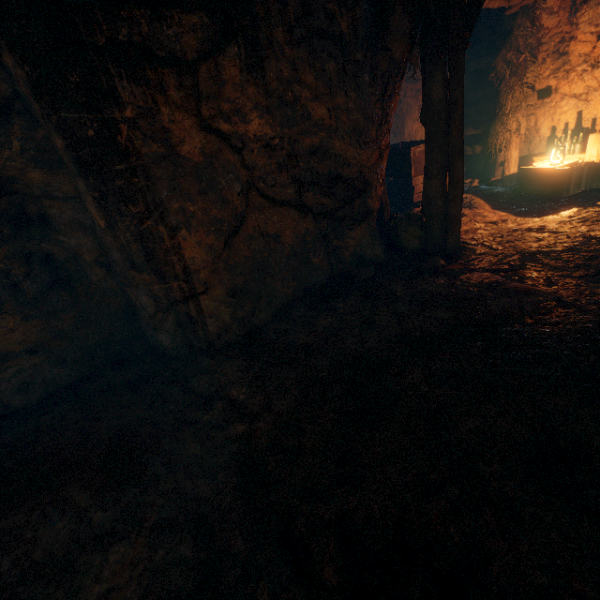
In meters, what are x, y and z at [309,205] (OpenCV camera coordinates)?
(0.15, -1.43, 4.55)

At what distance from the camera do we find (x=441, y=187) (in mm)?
4656

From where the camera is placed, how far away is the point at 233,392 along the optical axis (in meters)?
3.29

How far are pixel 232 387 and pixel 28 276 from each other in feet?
11.5

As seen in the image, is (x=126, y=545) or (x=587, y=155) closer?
(x=126, y=545)

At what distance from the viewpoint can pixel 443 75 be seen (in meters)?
3.97

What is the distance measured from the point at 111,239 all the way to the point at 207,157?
1.49 m

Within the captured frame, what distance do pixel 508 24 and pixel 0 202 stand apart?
10.1m

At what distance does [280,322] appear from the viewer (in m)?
4.26

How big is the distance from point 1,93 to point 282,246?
11.9ft

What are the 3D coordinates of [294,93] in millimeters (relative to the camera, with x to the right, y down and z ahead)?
(-63, -2542, 3689)

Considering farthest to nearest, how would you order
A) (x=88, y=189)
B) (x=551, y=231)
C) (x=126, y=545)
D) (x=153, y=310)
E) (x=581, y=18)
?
(x=581, y=18) → (x=551, y=231) → (x=153, y=310) → (x=88, y=189) → (x=126, y=545)

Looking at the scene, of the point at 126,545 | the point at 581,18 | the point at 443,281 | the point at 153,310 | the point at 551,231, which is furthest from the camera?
the point at 581,18

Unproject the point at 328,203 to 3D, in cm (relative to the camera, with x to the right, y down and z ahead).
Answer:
(45, -151, 470)

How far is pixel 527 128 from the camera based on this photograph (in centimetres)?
780

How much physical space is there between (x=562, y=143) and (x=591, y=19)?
218 centimetres

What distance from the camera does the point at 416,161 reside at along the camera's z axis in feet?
24.0

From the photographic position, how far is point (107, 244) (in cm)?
366

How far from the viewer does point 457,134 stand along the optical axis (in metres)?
4.24

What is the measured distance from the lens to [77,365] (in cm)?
439

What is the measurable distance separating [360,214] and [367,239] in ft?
1.87

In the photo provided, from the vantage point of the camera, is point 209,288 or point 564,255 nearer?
point 209,288

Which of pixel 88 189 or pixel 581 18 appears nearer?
pixel 88 189
